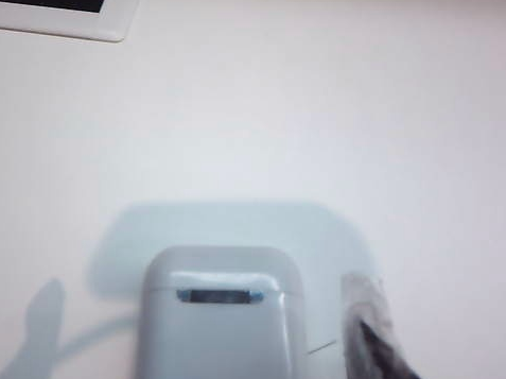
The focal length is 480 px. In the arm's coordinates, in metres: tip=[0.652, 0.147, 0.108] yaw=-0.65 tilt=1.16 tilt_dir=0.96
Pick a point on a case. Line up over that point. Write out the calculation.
Case: at (221, 324)
Spot straight below the gripper: (178, 351)
Gap right in the picture ≈ 0.010 m
Gap up in the picture ≈ 0.006 m
Picture right, in the arm's axes = (cos(yaw), sin(yaw)) = (cos(-0.65), sin(-0.65)) = (0.796, -0.605)
Picture up, in the arm's axes = (-sin(yaw), cos(yaw)) = (0.605, 0.796)
Move = gap right · picture right + gap up · picture up = 0.010 · (0.796, -0.605) + 0.006 · (0.605, 0.796) = (0.012, -0.001) m
New position = tip + move = (0.652, 0.147) + (0.012, -0.001) = (0.664, 0.146) m
Distance to move = √(0.012² + (-0.001)²) = 0.012 m
Already lined up (within 0.02 m)? 0.012 < 0.02, so yes
